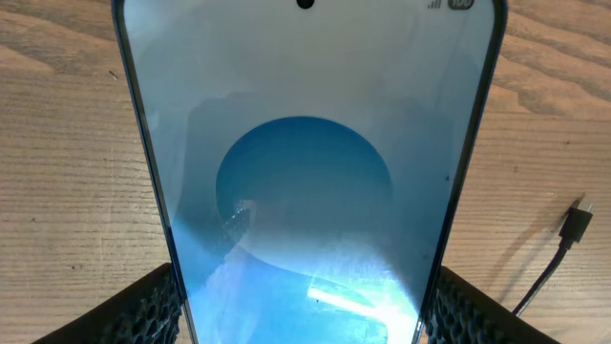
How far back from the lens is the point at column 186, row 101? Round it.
About 7 centimetres from the camera.

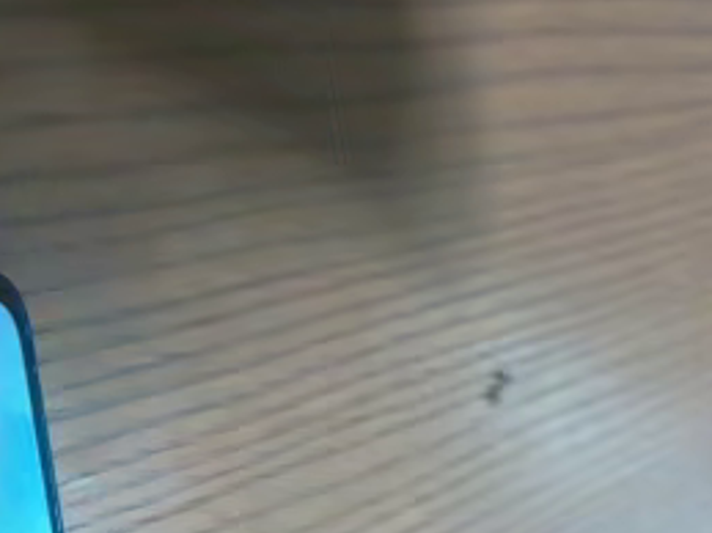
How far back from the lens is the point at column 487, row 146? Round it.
About 12 centimetres from the camera.

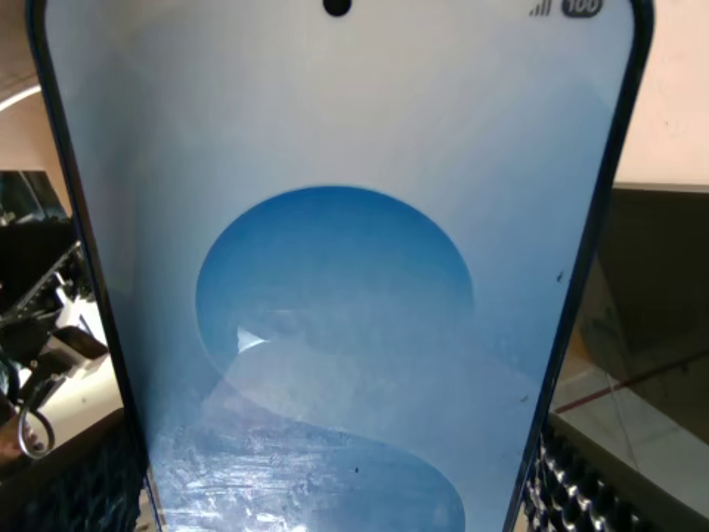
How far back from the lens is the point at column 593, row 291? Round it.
About 100 centimetres from the camera.

